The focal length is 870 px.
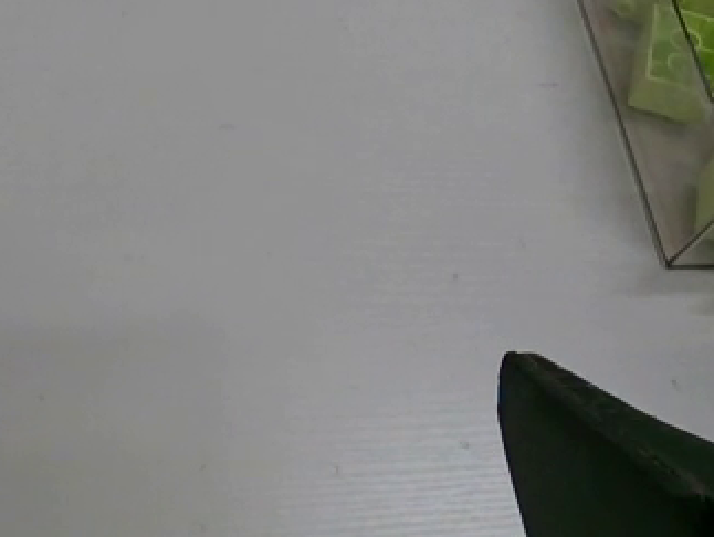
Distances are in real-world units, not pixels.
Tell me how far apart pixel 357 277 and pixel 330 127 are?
7.3 centimetres

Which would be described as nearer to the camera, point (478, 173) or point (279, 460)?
point (279, 460)

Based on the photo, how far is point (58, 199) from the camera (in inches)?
13.21

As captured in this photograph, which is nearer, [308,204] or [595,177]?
[308,204]

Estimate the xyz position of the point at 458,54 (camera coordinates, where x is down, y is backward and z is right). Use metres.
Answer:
(-0.099, -0.408, 0.046)

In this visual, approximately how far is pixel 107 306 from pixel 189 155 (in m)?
0.076

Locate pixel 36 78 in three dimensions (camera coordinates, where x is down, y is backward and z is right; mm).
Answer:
(-82, -361, -138)

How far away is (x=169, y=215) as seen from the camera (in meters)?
0.341

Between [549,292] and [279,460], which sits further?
[549,292]

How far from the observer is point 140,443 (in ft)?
0.969

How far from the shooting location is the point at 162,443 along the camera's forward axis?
29.7cm

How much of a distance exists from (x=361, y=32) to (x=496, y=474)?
0.210m

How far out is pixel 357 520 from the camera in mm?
297

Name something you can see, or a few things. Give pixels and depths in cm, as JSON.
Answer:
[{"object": "desk", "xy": [219, 67], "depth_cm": 38.1}]

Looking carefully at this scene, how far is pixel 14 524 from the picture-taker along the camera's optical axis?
0.275m

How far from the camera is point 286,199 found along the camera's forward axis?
0.354 meters

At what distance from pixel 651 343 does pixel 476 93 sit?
0.436ft

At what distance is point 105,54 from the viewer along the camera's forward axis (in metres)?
0.373
